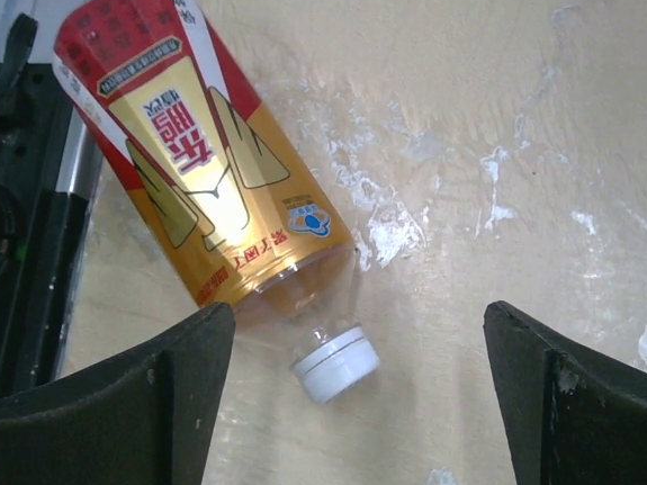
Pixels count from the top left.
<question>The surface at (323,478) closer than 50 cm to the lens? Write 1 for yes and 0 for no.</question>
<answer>1</answer>
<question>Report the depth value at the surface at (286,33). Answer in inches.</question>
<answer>Approximately 10.4 in.</answer>
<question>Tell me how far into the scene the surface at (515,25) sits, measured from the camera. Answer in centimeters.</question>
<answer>Estimated at 24.1 cm.</answer>
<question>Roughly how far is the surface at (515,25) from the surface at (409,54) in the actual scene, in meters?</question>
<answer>Somewhere around 0.056 m.</answer>
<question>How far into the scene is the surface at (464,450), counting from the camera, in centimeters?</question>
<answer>It's 19.7 cm away.</answer>
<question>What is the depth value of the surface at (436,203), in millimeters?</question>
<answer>It's about 226 mm away.</answer>
